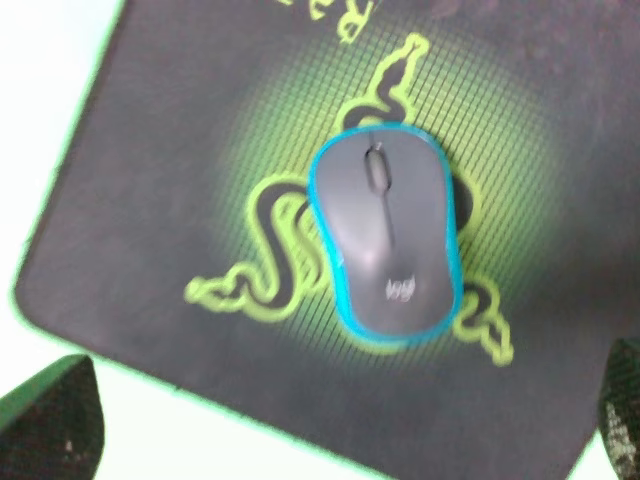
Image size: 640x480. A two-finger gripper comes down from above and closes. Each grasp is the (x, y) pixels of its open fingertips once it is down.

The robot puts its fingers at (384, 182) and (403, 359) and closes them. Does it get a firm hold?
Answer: No

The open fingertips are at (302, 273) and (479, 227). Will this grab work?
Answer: Yes

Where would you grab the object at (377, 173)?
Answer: [[301, 252], [475, 210]]

